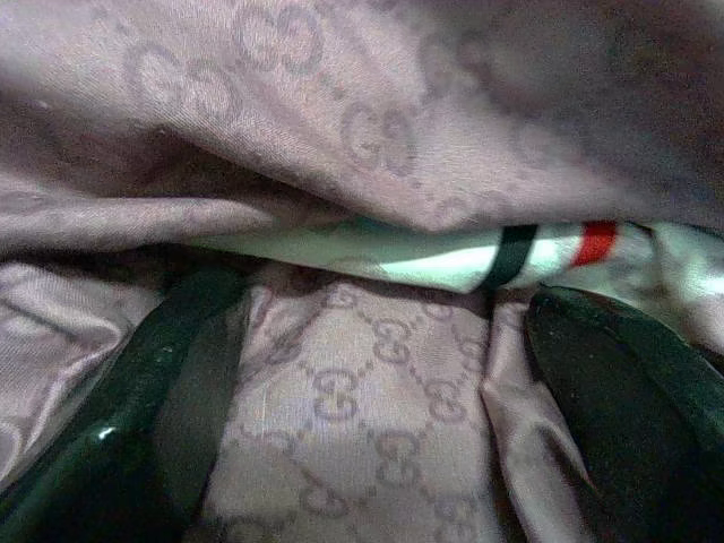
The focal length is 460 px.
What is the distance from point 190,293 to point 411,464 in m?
0.048

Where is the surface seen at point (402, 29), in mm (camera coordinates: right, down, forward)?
(7, -41, 79)

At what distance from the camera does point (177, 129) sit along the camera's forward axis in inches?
2.68

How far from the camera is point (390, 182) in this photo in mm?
80

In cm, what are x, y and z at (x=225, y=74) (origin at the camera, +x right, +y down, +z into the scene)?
(-2.1, -3.0, 7.1)

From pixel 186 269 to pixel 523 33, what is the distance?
7.6 centimetres

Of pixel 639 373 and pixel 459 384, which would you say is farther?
pixel 459 384

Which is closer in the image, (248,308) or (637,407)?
(637,407)

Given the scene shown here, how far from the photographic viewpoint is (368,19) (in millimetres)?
79

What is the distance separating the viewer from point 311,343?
89 mm

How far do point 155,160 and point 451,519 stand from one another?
0.076m

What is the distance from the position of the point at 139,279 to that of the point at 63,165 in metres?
0.023

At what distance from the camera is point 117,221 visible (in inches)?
2.81

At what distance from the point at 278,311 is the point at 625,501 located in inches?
2.74

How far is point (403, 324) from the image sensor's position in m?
0.096

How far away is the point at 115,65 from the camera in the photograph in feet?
0.216

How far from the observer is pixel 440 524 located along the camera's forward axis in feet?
0.245

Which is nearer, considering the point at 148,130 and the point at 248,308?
the point at 148,130

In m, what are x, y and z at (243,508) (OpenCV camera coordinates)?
(-0.019, 0.038, 0.072)

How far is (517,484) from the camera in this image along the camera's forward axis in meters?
0.076

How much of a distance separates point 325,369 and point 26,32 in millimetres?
68
